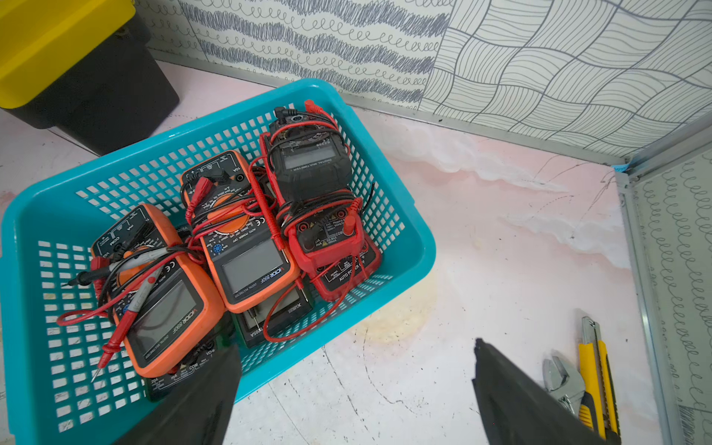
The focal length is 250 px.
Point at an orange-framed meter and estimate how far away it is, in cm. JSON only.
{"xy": [253, 269], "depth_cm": 25.8}
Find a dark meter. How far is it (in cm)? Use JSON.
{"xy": [310, 162], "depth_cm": 21.8}
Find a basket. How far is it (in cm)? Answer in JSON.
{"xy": [60, 410], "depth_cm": 19.8}
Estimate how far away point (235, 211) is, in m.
0.269
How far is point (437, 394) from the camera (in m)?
0.288
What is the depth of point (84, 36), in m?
0.269
